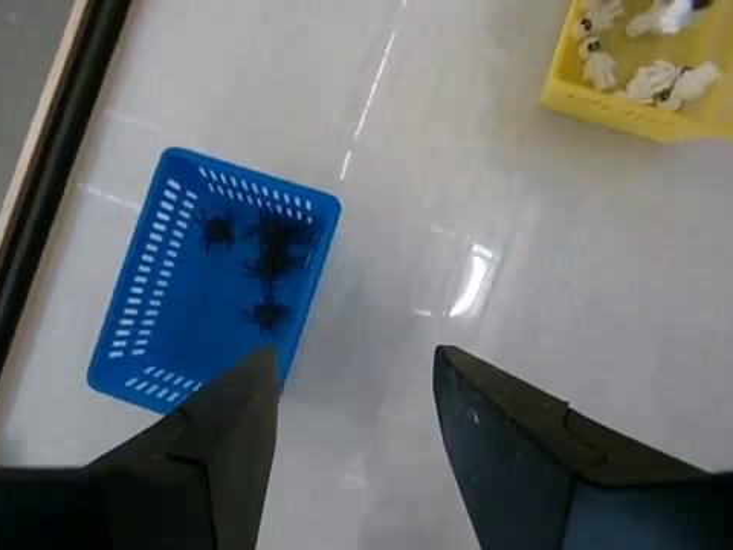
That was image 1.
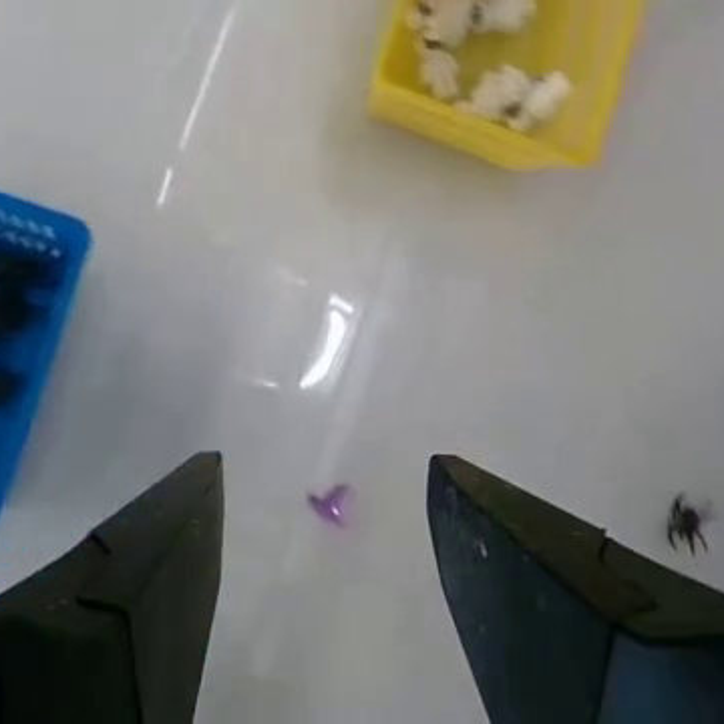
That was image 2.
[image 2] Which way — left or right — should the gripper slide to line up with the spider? right
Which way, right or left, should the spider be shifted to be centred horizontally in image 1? right
